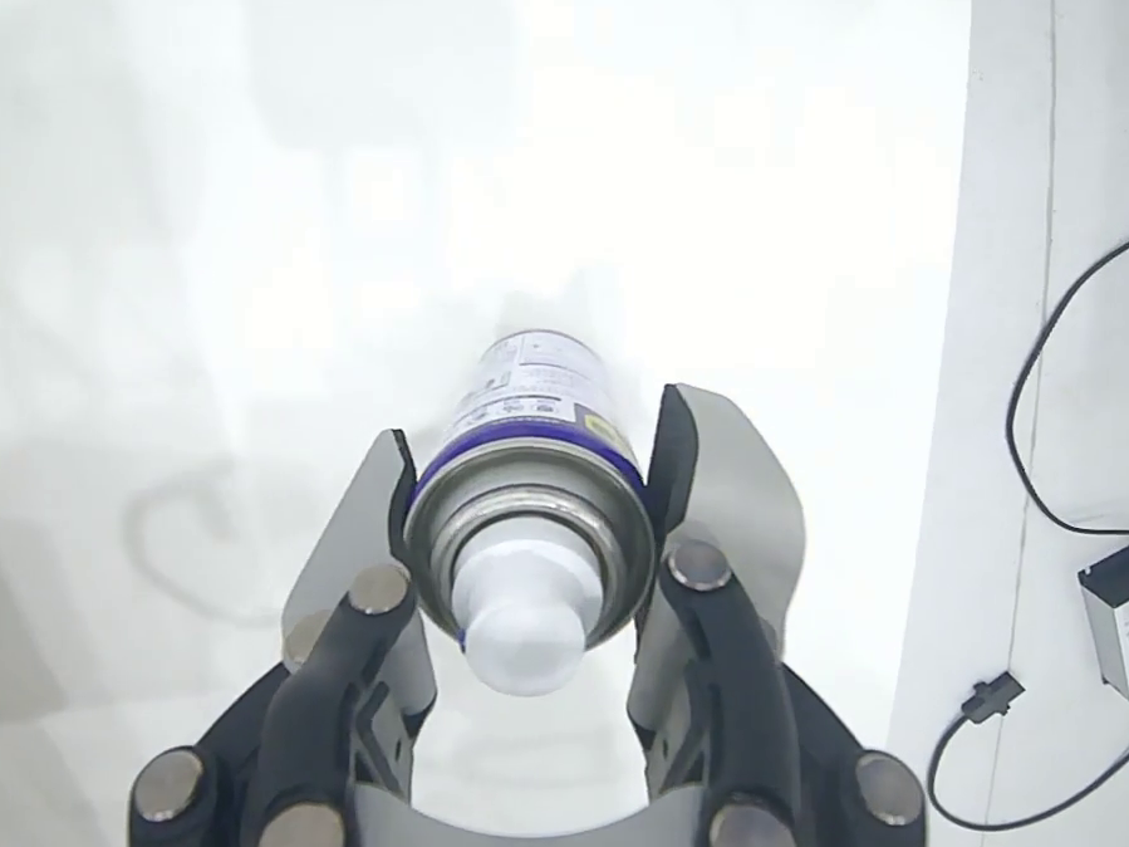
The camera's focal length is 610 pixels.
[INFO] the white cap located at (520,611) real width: 2.1 centimetres.
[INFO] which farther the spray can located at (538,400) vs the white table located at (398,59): The white table.
